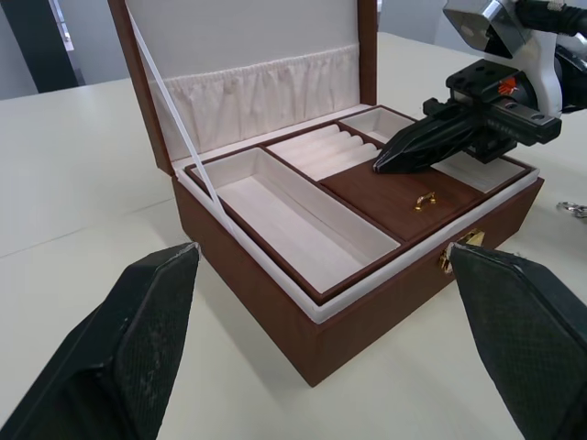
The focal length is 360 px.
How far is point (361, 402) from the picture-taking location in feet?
0.62

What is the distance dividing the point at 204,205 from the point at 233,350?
9.4 cm

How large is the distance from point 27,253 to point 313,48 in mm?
303

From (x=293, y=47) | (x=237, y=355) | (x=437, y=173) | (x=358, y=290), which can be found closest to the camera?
(x=358, y=290)

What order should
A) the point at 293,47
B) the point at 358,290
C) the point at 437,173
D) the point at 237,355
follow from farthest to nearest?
1. the point at 293,47
2. the point at 437,173
3. the point at 237,355
4. the point at 358,290

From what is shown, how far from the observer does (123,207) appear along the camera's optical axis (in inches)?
13.31

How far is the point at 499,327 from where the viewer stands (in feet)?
0.25

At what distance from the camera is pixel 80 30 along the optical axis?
73.9 cm

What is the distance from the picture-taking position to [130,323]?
6.1 cm

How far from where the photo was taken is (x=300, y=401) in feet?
0.62

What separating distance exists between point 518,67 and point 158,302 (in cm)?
25.6

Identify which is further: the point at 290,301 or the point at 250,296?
the point at 250,296

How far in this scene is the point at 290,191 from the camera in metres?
0.28

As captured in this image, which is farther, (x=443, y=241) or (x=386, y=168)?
(x=386, y=168)

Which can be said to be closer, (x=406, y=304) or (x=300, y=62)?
(x=406, y=304)

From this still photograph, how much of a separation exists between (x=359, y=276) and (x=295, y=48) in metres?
0.24

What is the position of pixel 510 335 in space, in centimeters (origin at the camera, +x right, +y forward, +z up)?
(4.4, 7.4, -2.4)

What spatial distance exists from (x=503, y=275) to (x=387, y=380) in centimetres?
14.4

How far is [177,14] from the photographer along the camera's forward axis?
256 mm

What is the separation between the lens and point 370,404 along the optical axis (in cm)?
18.8

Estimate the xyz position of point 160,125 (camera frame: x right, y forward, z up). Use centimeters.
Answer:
(-9.8, 26.4, 6.8)

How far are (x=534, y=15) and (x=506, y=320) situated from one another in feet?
0.66

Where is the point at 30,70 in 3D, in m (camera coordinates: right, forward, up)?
(-0.511, 0.696, 0.286)
